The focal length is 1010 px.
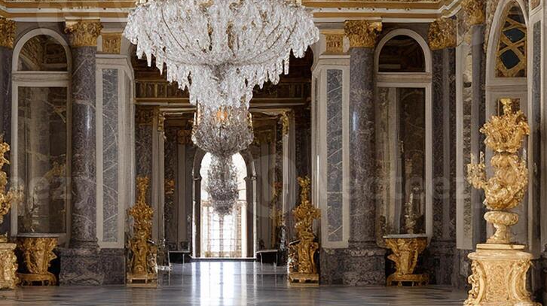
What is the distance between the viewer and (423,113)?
68.3ft

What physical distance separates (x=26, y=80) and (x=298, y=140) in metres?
10.7

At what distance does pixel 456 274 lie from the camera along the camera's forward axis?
60.2ft

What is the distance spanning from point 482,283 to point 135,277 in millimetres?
8022

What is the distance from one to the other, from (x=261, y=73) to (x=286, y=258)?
52.2 feet

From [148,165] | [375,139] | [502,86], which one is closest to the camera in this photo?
[502,86]

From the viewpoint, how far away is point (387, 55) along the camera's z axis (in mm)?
21807

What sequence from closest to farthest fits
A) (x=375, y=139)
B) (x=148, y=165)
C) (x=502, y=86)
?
(x=502, y=86) < (x=375, y=139) < (x=148, y=165)

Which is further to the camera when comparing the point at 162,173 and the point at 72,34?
the point at 162,173

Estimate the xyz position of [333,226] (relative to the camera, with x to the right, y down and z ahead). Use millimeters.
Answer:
(1144, 1421, 19482)

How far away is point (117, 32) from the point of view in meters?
19.4

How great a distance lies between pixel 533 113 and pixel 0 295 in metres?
8.74

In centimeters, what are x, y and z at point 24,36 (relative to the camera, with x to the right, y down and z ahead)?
(-479, -224, 1943)

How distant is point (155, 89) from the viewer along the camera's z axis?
28222 millimetres

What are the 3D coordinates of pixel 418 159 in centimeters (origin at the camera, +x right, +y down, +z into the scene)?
(292, 13, 2069)

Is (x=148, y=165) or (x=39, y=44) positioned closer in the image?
(x=39, y=44)

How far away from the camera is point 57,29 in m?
19.4

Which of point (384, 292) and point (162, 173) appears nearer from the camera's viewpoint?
point (384, 292)

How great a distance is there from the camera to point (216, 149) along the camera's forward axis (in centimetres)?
2526

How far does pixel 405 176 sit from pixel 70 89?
6.87 m

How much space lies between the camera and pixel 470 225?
1800cm

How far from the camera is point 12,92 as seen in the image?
62.6ft

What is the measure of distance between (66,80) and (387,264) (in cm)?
730
